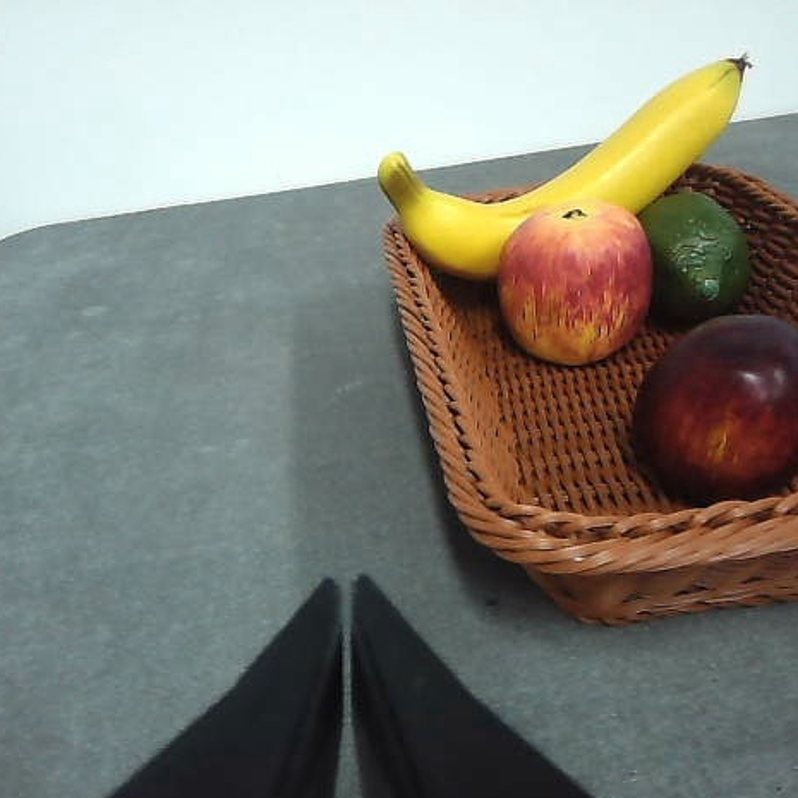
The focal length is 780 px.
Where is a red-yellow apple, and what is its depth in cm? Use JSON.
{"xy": [574, 284], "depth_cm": 34.1}
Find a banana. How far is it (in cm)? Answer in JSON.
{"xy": [592, 172], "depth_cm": 40.5}
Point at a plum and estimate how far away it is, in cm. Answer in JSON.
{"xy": [733, 407], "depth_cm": 25.6}
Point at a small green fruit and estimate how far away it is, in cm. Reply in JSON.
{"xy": [695, 256], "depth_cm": 36.2}
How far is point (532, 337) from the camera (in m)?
0.368
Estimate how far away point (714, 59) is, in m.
0.678
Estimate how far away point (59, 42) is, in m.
0.626
